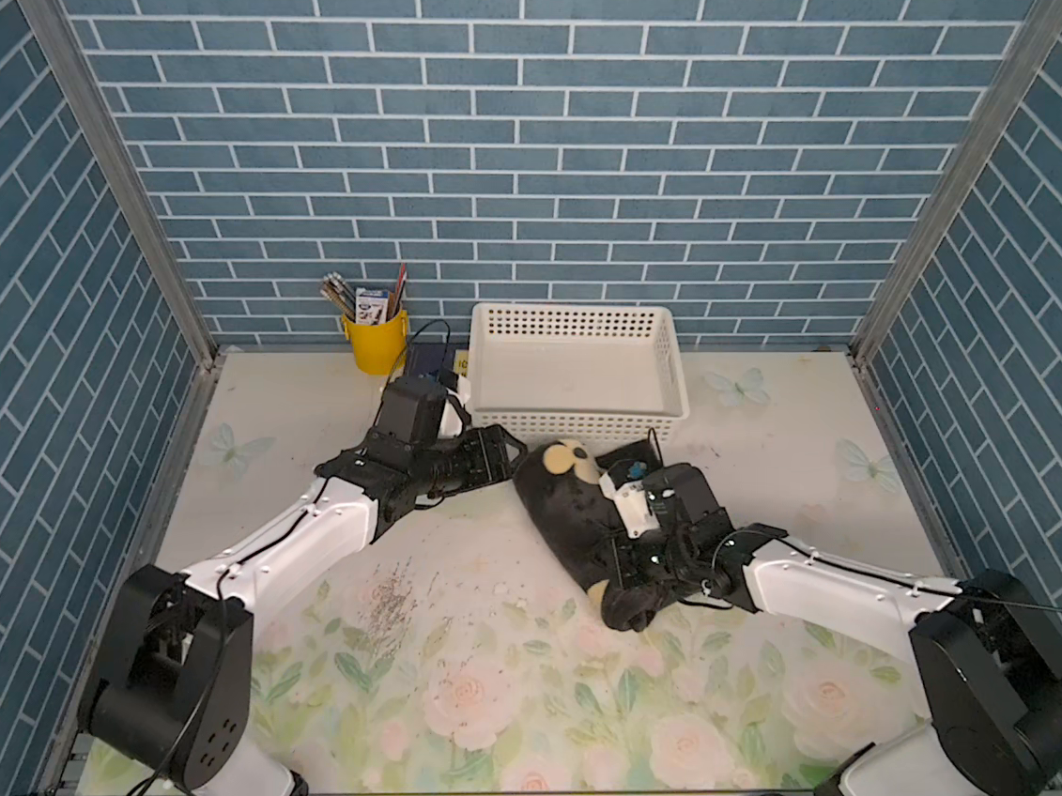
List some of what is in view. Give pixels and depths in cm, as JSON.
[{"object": "white blue pencil box", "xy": [372, 305], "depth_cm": 107.1}, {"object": "red pencil", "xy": [402, 276], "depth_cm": 112.9}, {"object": "bundle of pencils", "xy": [332, 286], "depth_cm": 107.4}]
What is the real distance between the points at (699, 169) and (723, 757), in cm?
77.8
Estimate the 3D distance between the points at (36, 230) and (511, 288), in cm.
66.0
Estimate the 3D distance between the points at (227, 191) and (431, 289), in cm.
34.0
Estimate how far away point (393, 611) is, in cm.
92.0
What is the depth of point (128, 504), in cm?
103.2
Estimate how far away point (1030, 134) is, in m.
0.879
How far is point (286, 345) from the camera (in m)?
1.258
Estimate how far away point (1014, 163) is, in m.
0.913
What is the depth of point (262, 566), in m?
0.507
